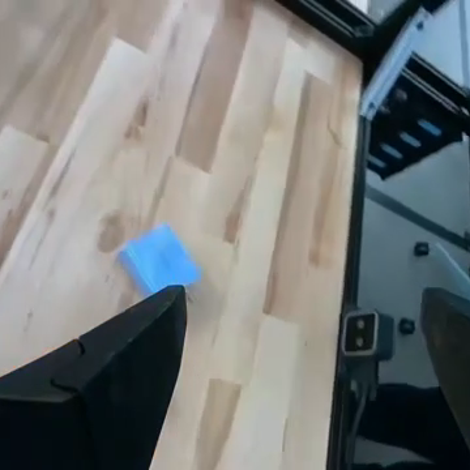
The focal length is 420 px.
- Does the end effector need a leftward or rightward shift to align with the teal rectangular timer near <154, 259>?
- Left.
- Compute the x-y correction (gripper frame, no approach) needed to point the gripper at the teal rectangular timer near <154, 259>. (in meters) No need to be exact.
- 0.10 m to the left; 0.08 m down.
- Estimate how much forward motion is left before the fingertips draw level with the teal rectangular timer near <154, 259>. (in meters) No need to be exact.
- 0.22 m.
